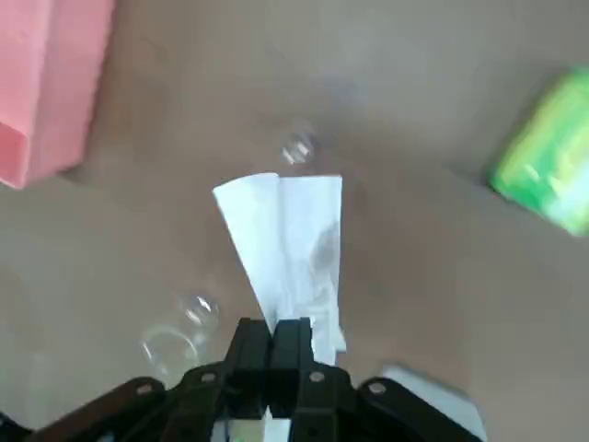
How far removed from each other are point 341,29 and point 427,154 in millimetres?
167

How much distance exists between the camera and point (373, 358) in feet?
1.719

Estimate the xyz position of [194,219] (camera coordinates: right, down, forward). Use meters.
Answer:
(-0.145, -0.007, 0.503)

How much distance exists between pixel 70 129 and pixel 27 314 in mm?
402

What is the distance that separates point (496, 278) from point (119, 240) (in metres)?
0.534

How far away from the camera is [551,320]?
17.66 inches

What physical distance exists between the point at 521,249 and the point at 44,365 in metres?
0.841

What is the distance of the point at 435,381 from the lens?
516 millimetres

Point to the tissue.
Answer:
[293, 252]

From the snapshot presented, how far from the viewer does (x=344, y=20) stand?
37.9 centimetres

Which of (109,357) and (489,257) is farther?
(109,357)

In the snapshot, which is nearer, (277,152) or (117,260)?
(277,152)

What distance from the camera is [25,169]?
40.9 cm

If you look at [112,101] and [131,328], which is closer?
[112,101]

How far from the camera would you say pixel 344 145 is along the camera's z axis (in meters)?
0.425

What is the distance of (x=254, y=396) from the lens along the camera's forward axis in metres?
0.111

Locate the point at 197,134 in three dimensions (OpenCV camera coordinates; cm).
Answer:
(-12.9, -11.6, 45.7)

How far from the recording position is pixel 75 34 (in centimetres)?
38.4
